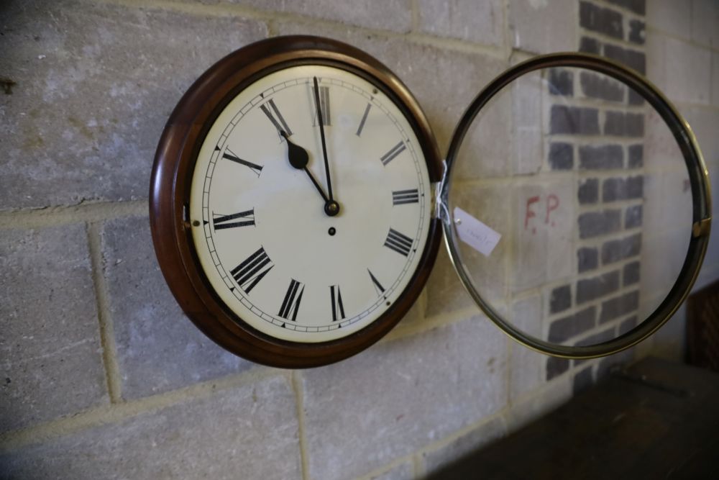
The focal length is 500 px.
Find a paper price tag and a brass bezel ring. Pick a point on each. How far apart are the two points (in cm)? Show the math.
Paper price tag: at (475, 232), depth ≈ 57.5 cm
Brass bezel ring: at (694, 182), depth ≈ 50.6 cm
Difference across the image ≈ 21.4 cm
Depth difference = 57.5 - 50.6 = 6.9 cm
Total distance = sqrt(difference across the image^2 + depth difference^2) = sqrt(21.4^2 + 6.9^2) = 22.5 cm
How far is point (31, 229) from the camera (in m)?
0.410
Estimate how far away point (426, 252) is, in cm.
55.3
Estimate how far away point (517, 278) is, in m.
0.737
